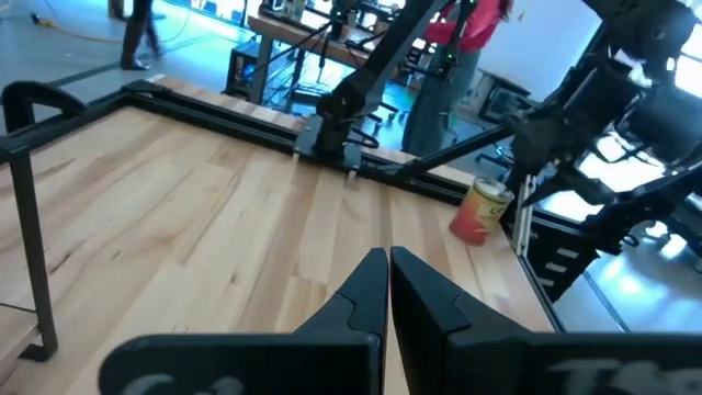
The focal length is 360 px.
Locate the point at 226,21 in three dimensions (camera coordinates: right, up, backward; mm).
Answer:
(-1657, 2332, -4571)

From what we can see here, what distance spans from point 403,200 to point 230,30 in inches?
190.92

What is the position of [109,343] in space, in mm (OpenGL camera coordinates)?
(-200, -116, -287)

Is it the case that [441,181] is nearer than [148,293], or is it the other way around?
[148,293]

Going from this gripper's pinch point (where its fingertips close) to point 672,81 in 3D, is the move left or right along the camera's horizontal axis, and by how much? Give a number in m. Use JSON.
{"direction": "right", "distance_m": 0.332}

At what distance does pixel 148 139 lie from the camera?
55.1cm

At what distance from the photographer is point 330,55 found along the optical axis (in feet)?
5.928

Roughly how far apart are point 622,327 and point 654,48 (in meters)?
2.310

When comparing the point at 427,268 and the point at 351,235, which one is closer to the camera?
the point at 427,268

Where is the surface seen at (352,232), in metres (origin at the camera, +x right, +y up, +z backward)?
(-0.003, -0.045, -0.523)

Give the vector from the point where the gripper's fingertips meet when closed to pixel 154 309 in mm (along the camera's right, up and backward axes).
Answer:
(-194, -81, -214)

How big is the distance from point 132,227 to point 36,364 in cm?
16.5

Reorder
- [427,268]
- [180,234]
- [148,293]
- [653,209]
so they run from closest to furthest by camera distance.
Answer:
[427,268], [148,293], [180,234], [653,209]

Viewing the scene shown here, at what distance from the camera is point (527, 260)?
0.614 metres

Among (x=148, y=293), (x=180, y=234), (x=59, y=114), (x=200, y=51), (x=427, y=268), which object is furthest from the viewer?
(x=200, y=51)

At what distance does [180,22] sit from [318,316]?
5.225 metres

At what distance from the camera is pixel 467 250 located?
1.903ft

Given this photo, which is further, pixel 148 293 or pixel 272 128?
pixel 272 128

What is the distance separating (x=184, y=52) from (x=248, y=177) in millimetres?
3693

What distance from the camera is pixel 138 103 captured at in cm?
62.3

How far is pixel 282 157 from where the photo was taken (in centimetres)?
64.2

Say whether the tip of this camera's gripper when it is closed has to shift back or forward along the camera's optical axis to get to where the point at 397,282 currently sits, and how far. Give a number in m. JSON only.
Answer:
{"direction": "back", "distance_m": 0.021}

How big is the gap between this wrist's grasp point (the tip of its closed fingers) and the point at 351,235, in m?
0.406

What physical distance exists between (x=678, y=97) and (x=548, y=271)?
1.534ft

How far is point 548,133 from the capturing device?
0.450 metres

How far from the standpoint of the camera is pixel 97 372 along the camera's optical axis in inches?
10.52

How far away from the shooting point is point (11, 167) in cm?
18.1
